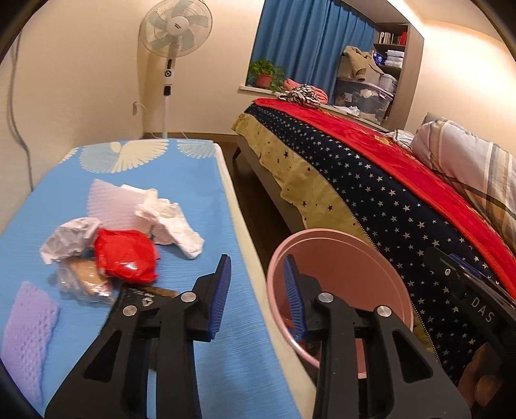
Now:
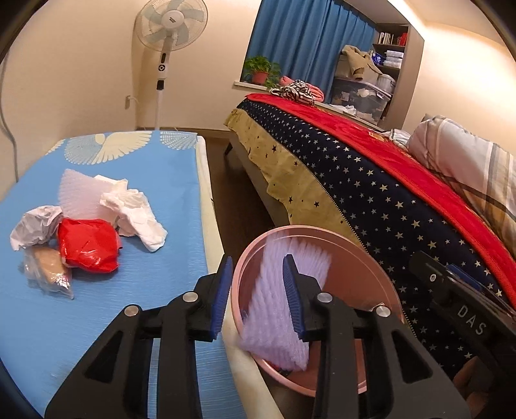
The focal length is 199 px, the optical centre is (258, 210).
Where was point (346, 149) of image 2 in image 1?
[356, 156]
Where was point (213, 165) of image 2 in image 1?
hidden
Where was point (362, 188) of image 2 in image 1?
[372, 192]
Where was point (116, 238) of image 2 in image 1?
[153, 248]
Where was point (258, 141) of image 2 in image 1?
[268, 146]
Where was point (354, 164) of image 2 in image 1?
[365, 171]
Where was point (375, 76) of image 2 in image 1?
[377, 76]
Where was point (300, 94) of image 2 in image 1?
[307, 99]
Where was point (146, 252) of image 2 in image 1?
[185, 259]
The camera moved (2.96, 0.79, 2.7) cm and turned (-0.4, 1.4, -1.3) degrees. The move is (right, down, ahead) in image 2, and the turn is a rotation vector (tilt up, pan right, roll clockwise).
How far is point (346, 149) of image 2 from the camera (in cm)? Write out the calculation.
Same point in image 1: (356, 156)
Lens distortion: too large to triangulate
Depth ~ 34.8 cm
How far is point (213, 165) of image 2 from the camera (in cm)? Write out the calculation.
Same point in image 1: hidden, so can't triangulate
Depth ~ 117.4 cm
